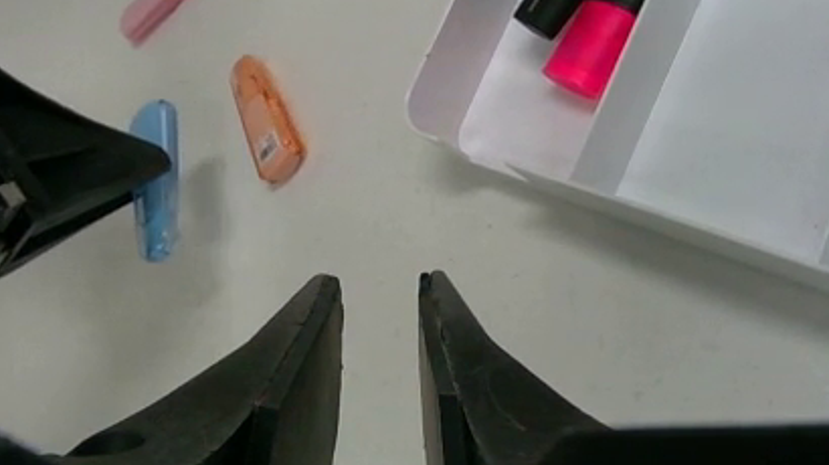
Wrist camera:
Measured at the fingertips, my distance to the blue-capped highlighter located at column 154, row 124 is twenty-nine centimetres.
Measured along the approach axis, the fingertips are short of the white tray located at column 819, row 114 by ten centimetres.
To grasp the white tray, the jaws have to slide right.
